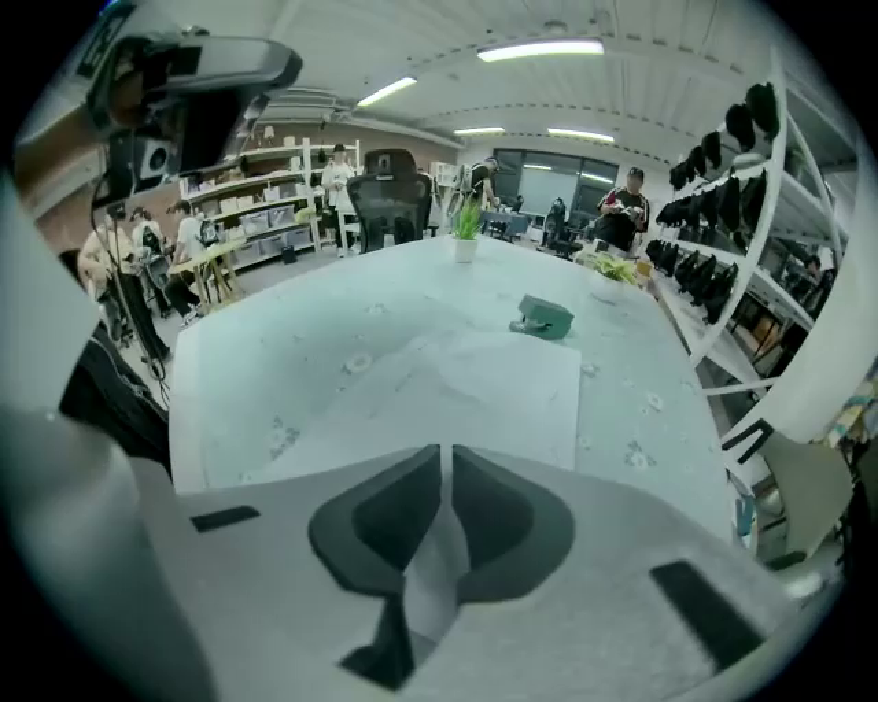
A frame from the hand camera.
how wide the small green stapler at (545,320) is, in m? Looks like 0.037 metres.
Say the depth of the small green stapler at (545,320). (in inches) Roughly 7.5 inches.
